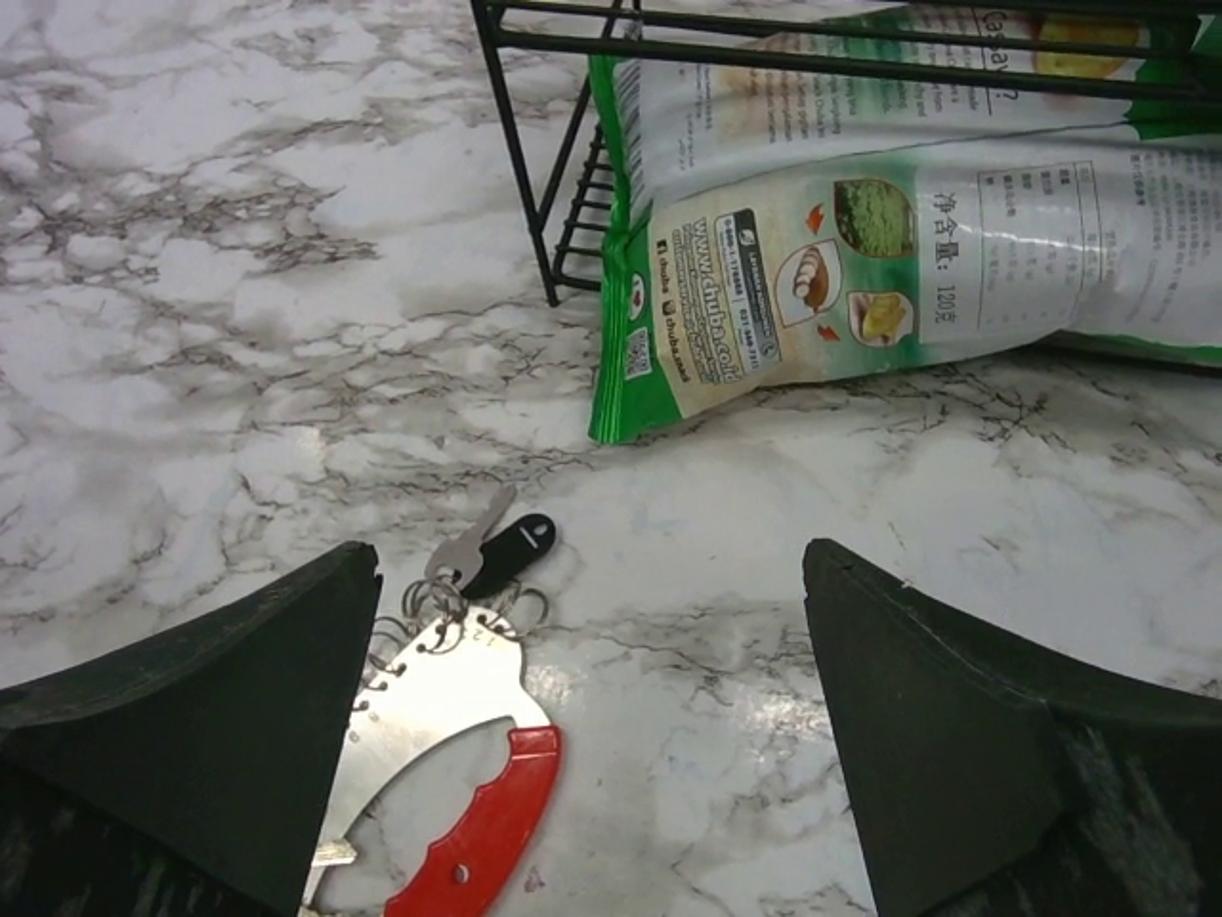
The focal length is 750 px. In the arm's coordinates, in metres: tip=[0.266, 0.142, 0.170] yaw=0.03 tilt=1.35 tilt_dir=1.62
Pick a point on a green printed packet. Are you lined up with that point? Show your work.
Green printed packet: pixel (898, 251)
Spot straight below the gripper: (644, 699)
Gap right in the image ≈ 0.099 m
Gap up in the image ≈ 0.131 m
Image right, in the arm's axes = (cos(yaw), sin(yaw)) = (cos(0.03), sin(0.03)) = (1.000, 0.030)
Image up, in the arm's axes = (-sin(yaw), cos(yaw)) = (-0.030, 1.000)
Move = gap right × image right + gap up × image up = 0.099 × (1.000, 0.030) + 0.131 × (-0.030, 1.000) = (0.095, 0.134) m
Target = tip + move = (0.266, 0.142) + (0.095, 0.134) = (0.361, 0.276) m
Length of the move = √(0.095² + 0.134²) = 0.164 m
Lined up (within 0.02 m)? 0.164 ≥ 0.02, so no
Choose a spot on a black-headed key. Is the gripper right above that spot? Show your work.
Black-headed key: pixel (520, 545)
Spot straight below the gripper: (644, 699)
Gap right in the image ≈ -0.049 m
Gap up in the image ≈ 0.063 m
Image right, in the arm's axes = (cos(yaw), sin(yaw)) = (cos(0.03), sin(0.03)) = (1.000, 0.030)
Image up, in the arm's axes = (-sin(yaw), cos(yaw)) = (-0.030, 1.000)
Move = gap right × image right + gap up × image up = -0.049 × (1.000, 0.030) + 0.063 × (-0.030, 1.000) = (-0.051, 0.062) m
Target = tip + move = (0.266, 0.142) + (-0.051, 0.062) = (0.215, 0.204) m
Length of the move = √((-0.051)² + 0.062²) = 0.080 m
Lined up (within 0.02 m)? 0.080 ≥ 0.02, so no
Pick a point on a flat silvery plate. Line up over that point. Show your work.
Flat silvery plate: pixel (430, 717)
Spot straight below the gripper: (644, 699)
Gap right in the image ≈ -0.083 m
Gap up in the image ≈ -0.005 m
Image right, in the arm's axes = (cos(yaw), sin(yaw)) = (cos(0.03), sin(0.03)) = (1.000, 0.030)
Image up, in the arm's axes = (-sin(yaw), cos(yaw)) = (-0.030, 1.000)
Move = gap right × image right + gap up × image up = -0.083 × (1.000, 0.030) + (-0.005) × (-0.030, 1.000) = (-0.083, -0.007) m
Target = tip + move = (0.266, 0.142) + (-0.083, -0.007) = (0.183, 0.135) m
Length of the move = √((-0.083)² + (-0.007)²) = 0.083 m
Already lined up (within 0.02 m)? 0.083 ≥ 0.02, so no
